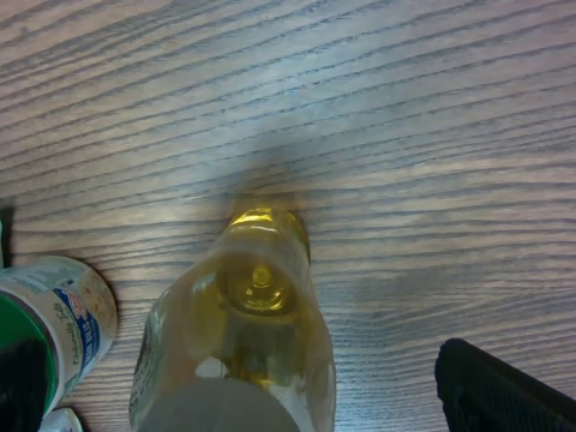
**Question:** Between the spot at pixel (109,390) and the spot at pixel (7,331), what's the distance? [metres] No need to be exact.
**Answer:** About 0.10 m

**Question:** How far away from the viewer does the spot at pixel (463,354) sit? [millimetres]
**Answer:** About 88 mm

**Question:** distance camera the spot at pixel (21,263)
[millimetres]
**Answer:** About 204 mm

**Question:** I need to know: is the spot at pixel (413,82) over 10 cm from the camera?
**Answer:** Yes

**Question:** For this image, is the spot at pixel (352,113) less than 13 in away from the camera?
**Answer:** Yes

